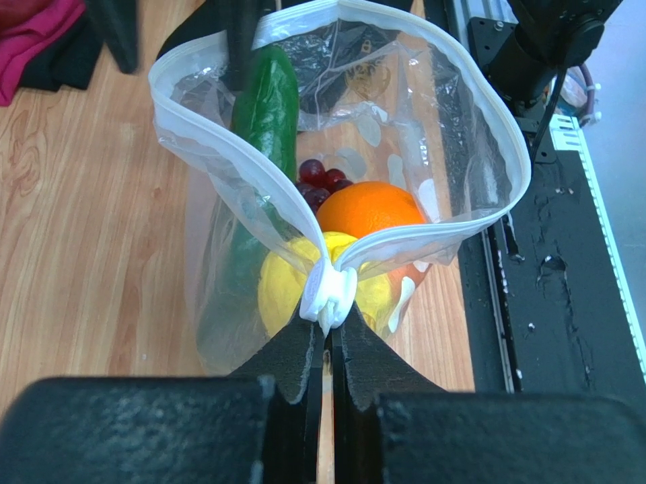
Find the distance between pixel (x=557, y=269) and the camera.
39.5 centimetres
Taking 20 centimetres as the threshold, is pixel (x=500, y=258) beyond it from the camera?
yep
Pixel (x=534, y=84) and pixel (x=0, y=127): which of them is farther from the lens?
pixel (x=534, y=84)
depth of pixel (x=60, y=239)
33.4 centimetres
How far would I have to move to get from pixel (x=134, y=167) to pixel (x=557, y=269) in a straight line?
38.4 centimetres
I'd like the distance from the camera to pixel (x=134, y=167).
36.9 centimetres
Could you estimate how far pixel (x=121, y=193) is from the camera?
35.7 centimetres
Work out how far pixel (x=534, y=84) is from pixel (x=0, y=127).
49.0 centimetres
